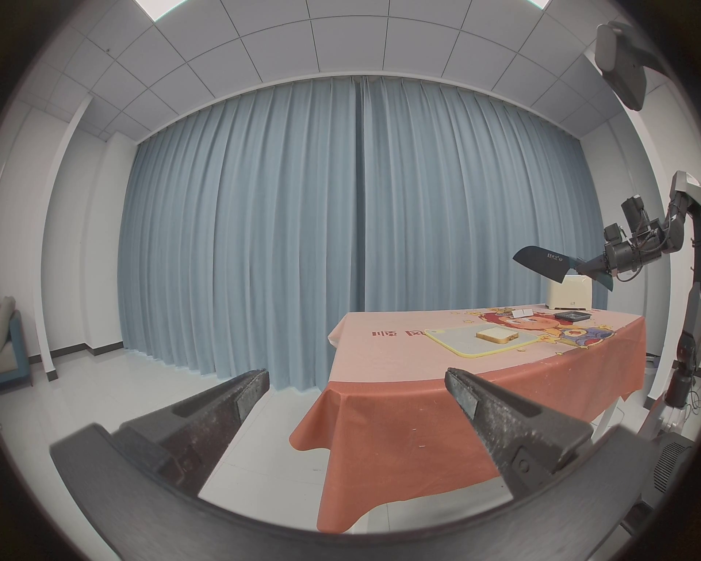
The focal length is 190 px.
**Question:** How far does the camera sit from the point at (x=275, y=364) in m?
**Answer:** The distance between the lens and the point at (x=275, y=364) is 1.34 m.

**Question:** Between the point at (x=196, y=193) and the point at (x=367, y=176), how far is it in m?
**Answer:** The point at (x=367, y=176) and the point at (x=196, y=193) are 1.52 m apart.

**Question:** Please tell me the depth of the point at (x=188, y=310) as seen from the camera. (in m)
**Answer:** The distance from the camera to the point at (x=188, y=310) is 1.36 m.

